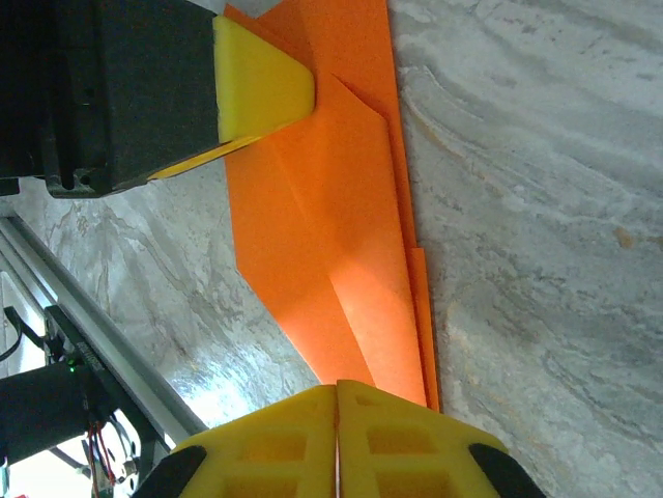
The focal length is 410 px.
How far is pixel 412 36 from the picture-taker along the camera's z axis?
0.117m

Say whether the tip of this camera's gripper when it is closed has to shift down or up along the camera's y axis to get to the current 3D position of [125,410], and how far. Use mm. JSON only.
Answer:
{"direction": "down", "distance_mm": 80}

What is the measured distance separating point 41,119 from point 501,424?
0.158m

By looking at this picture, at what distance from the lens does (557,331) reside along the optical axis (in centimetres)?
10.2

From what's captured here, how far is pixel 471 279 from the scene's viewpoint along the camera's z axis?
0.379 ft

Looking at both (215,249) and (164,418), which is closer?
(215,249)

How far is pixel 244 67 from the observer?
0.386 ft

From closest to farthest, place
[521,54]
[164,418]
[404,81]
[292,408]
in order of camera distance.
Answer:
[292,408] → [521,54] → [404,81] → [164,418]

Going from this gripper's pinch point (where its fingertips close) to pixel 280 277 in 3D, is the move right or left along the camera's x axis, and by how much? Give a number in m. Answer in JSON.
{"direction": "left", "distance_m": 0.023}

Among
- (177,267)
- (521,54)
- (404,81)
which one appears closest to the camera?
(521,54)

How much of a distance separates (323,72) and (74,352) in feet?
1.087

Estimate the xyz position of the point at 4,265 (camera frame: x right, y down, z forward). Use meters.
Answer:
(-0.413, 0.020, 0.504)

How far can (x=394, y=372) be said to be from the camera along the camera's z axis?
0.130 meters

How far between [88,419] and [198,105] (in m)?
0.306

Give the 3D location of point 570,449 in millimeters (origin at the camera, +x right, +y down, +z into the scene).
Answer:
(62, 52, 104)

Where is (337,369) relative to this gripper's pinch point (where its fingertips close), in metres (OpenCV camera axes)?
(0.001, 0.009, 0.057)

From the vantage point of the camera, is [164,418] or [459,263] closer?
[459,263]

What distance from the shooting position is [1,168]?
0.356 ft

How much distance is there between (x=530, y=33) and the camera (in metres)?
0.097

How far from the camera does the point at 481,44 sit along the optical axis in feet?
0.344

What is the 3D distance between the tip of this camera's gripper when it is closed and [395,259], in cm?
5.0

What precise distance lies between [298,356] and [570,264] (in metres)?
0.108

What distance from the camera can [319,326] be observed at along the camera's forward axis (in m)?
0.154

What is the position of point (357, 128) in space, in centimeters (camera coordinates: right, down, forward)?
(0.8, -3.9, 13.1)

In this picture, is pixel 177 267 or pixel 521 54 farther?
pixel 177 267

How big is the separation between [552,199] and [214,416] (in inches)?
7.77
